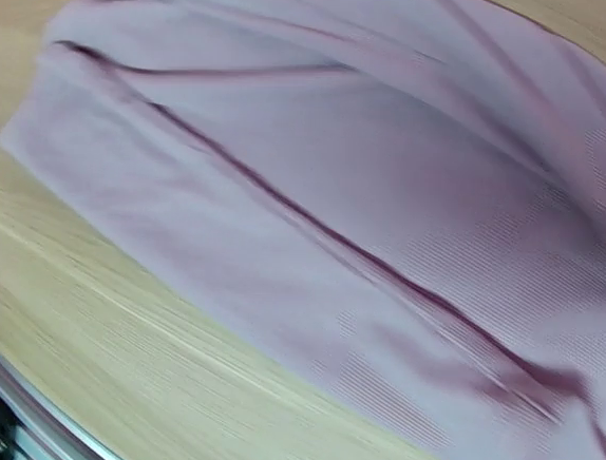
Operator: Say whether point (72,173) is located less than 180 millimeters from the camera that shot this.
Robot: No
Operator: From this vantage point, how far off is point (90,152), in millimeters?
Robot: 236
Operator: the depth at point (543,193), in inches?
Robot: 7.0
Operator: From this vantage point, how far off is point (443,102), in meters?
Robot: 0.189
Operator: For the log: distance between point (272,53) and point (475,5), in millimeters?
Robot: 103
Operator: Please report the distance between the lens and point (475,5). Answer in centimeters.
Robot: 18.4
